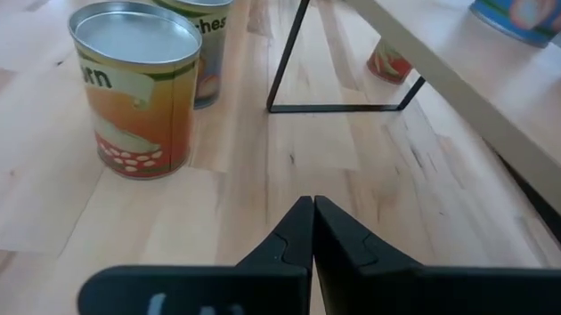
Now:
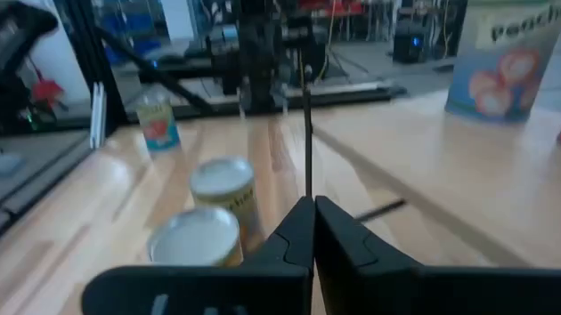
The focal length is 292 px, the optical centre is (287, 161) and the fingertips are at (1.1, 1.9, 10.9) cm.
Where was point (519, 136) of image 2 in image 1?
[537, 54]
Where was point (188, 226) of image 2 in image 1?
[134, 25]
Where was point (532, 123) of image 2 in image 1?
[549, 50]
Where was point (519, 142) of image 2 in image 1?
[535, 59]
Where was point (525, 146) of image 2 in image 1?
[540, 64]
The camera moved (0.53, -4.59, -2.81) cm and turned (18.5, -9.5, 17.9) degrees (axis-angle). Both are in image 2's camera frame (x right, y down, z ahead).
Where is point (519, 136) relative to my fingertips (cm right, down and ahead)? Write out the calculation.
In image 1: (537, 54)
Lens distortion: small
Without the rotation = (537, 54) rotated by (-18.5, 9.5, -17.9) degrees = (563, 63)
Parallax in y = 63 − 136 = -73 px
Pixels from centre = 63 − 161 = -98 px
Depth = (focal length × move down − pixels from centre × move ahead) / parallax = (292 × (-4.59) − (-98) × (-2.81)) / (-73) = (-1340.28 − 275.38) / (-73) = -1615.66 / (-73) = 22.1 cm
Right of the camera ≈ 17.8 cm
Down from the camera ≈ -2.0 cm
From the fingertips = (right, down, depth) − fingertips = (17.8, -2.0, 22.1) − (1.1, 1.9, 10.9) = (16.7, -3.9, 11.2) cm
If I closed now, would that point be between the fingertips? no
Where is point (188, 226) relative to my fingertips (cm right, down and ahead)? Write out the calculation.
In image 1: (134, 25)
Lens distortion: small
Without the rotation = (134, 25) rotated by (-18.5, 9.5, -17.9) degrees = (183, 170)
Parallax in y = 170 − 226 = -56 px
Pixels from centre = 170 − 161 = 9 px
Depth = (focal length × move down − pixels from centre × move ahead) / parallax = (292 × (-4.59) − 9 × (-2.81)) / (-56) = (-1340.28 − (-25.29)) / (-56) = -1314.99 / (-56) = 23.5 cm
Right of the camera = (x − centre x) × depth / focal length = (188 − 287) × 23.5 / 292 = -8.0 cm
Down from the camera = (y − centre y) × depth / focal length = (226 − 161) × 23.5 / 292 = 5.2 cm
From the fingertips = (right, down, depth) − fingertips = (-8.0, 5.2, 23.5) − (1.1, 1.9, 10.9) = (-9.1, 3.3, 12.6) cm
If I closed now, would that point be between the fingertips? no
